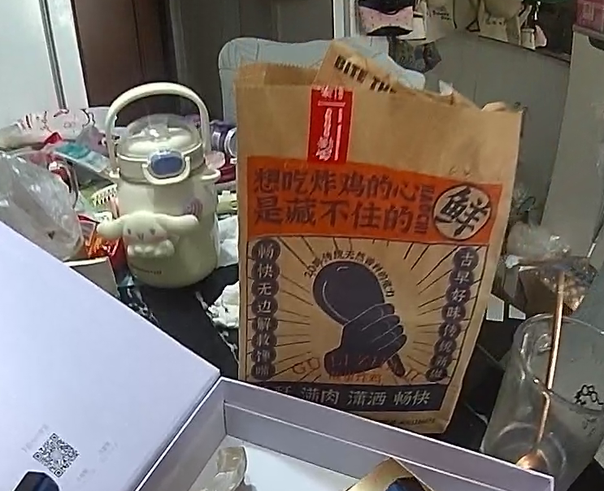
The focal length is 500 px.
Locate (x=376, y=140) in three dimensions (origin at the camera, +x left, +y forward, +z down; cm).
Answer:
(-3.8, 24.3, -5.3)

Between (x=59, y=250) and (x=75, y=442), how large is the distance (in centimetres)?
21.6

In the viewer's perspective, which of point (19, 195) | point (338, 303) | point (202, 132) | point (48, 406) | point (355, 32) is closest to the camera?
point (48, 406)

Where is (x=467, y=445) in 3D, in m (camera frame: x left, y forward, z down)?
(-0.126, 0.333, 0.139)

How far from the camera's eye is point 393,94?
0.23m

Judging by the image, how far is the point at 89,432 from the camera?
9.34 inches

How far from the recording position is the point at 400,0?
1735 millimetres

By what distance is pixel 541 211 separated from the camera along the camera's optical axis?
1.77 m

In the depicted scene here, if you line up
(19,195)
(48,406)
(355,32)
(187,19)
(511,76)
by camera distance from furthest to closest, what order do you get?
(187,19) → (511,76) → (355,32) → (19,195) → (48,406)

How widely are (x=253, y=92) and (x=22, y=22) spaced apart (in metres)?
0.77

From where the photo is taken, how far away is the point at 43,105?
811mm

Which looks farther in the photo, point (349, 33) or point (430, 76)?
point (430, 76)

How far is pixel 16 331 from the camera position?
0.26 metres

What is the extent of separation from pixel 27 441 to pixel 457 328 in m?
0.26

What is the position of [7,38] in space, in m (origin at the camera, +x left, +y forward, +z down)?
(0.494, 0.730, -0.401)

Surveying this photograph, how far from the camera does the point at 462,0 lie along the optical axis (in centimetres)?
202.6

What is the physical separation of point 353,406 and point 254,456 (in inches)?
2.97

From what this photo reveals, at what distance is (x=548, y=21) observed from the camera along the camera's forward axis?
2.16 meters

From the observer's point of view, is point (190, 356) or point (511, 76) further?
point (511, 76)

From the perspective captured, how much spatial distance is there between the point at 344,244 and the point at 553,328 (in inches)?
5.90

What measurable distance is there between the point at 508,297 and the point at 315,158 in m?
1.51

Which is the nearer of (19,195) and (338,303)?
(338,303)

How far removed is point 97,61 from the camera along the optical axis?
10.998 ft
